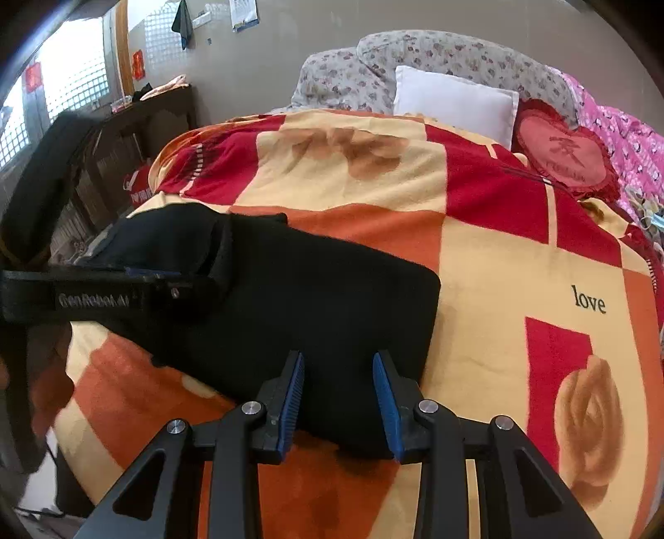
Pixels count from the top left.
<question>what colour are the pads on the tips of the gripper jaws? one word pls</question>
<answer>Blue</answer>
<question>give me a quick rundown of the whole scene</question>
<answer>A black gripper with two jaws is over a bed covered by a patterned blanket in red, orange and cream, with a folded black garment lying on top. Behind it are a white pillow, a red heart-shaped cushion and some floral and pink fabric. There's a bright window and a dark wooden piece of furniture at the left.</answer>
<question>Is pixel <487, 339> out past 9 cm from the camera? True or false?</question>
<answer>True.</answer>
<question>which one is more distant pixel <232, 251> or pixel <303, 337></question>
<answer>Pixel <232, 251>.</answer>
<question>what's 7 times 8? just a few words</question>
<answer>It's 56</answer>
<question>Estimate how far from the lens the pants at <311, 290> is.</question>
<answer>About 15.7 cm.</answer>
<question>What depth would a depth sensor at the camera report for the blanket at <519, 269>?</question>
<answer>About 19.6 cm.</answer>
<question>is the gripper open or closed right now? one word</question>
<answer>Open</answer>
